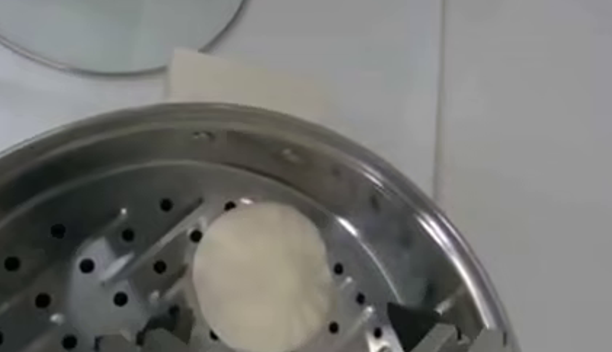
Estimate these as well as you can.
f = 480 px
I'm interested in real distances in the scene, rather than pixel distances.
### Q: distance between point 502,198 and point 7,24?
approximately 19.8 inches

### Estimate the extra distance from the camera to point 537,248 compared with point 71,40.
approximately 6.2 inches

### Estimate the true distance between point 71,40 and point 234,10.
approximately 5.9 inches

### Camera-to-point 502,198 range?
approximately 21.2 inches

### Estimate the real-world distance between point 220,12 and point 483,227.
approximately 13.6 inches

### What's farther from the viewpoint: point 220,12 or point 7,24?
point 220,12

